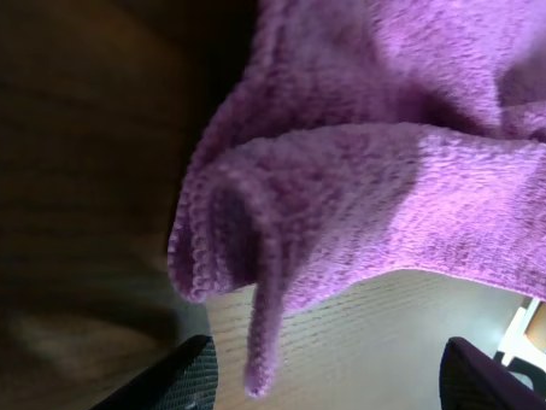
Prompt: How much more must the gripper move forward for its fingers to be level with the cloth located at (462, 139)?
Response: 3 centimetres

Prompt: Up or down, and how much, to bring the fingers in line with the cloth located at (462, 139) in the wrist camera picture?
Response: 5 centimetres up

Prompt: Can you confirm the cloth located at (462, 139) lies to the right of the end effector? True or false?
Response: true

